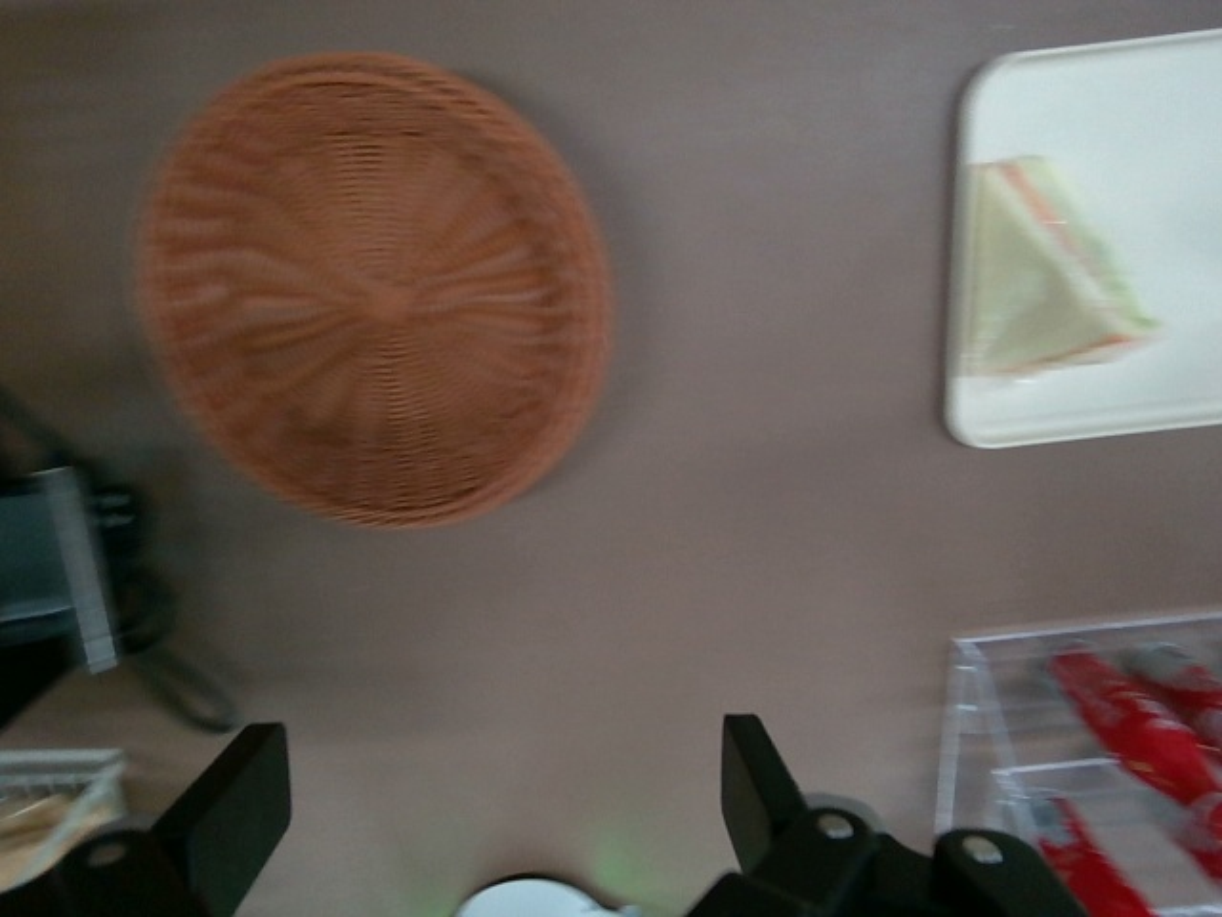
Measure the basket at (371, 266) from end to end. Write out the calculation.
Real size ≈ 29.3 cm
Endpoints: (191, 122), (559, 456)
Size in pixels = √((559 - 191)² + (456 - 122)²) = 497 px
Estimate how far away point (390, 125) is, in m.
0.457
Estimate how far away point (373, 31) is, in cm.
45.9
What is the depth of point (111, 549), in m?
0.544
